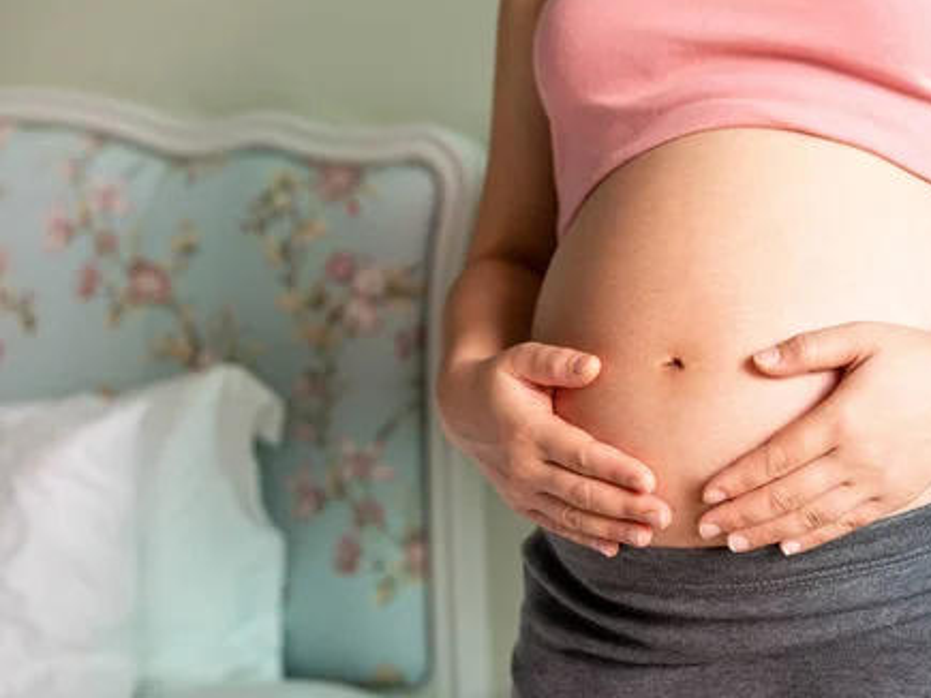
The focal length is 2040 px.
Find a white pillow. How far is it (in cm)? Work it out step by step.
Pixel: (210, 534)
Edge pixels: (206, 371), (210, 684)
Size in pixels = √((210 − 206)² + (684 − 371)²) = 313 px
Actual size ≈ 40.0 cm
Depth = focal length × actual size ÷ size in pixels = 2040 × 40.0 ÷ 313 = 260.7 cm
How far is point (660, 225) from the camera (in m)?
1.805
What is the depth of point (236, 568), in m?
2.630
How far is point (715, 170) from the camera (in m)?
1.813
